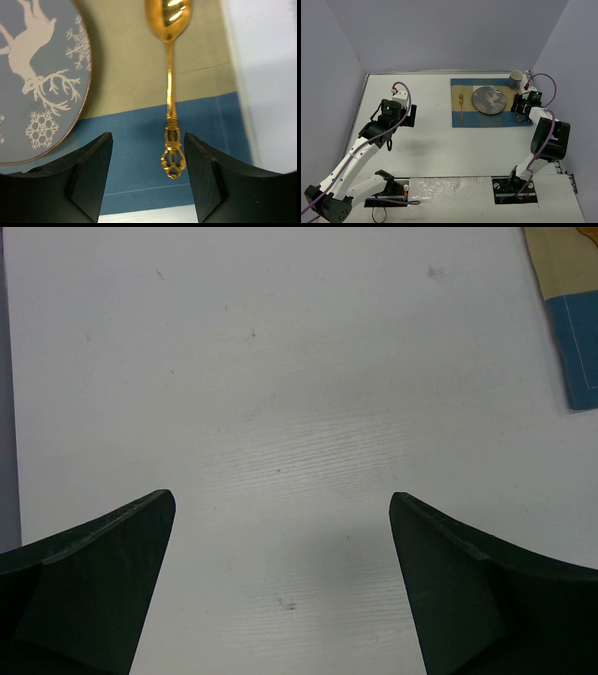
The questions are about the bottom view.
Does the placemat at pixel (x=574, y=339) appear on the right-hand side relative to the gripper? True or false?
true
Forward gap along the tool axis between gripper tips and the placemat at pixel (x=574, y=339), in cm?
approximately 21.2 cm
